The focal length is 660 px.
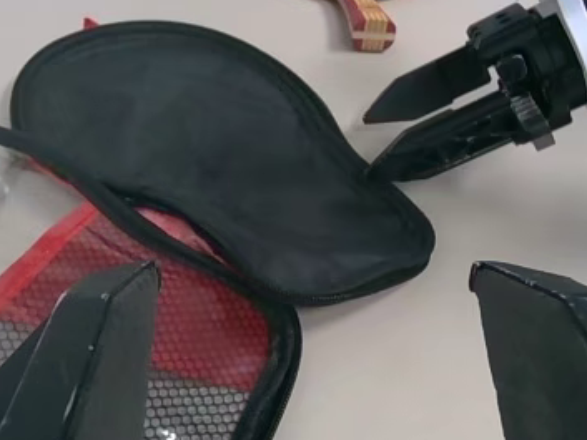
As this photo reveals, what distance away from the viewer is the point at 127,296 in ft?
0.267

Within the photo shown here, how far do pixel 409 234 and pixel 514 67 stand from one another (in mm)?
91

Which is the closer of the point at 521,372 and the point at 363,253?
the point at 521,372

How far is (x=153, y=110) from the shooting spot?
0.384 m

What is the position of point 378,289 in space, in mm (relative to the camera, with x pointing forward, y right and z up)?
(304, 38, -32)

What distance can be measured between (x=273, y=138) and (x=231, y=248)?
10.2 centimetres

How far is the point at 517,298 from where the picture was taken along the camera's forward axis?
0.089m

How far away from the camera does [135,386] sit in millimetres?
83

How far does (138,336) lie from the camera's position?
0.280 feet

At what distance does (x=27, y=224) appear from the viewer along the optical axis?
313mm

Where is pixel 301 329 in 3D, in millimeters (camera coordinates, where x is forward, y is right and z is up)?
(286, 3, -48)

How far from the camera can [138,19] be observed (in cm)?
48.5

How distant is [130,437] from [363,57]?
424 mm

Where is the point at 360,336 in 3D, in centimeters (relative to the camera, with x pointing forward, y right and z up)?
(28.7, 2.8, -5.1)

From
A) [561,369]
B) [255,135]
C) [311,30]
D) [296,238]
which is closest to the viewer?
[561,369]

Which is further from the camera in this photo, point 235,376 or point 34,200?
point 34,200

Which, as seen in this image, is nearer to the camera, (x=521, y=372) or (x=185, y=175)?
(x=521, y=372)

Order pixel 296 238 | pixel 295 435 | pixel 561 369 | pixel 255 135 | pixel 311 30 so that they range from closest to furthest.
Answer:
pixel 561 369
pixel 295 435
pixel 296 238
pixel 255 135
pixel 311 30

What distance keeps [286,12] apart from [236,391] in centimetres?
35.1

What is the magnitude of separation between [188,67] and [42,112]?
101 millimetres

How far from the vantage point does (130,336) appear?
0.267 feet

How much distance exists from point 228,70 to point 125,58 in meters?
0.067

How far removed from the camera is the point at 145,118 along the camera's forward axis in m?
0.375
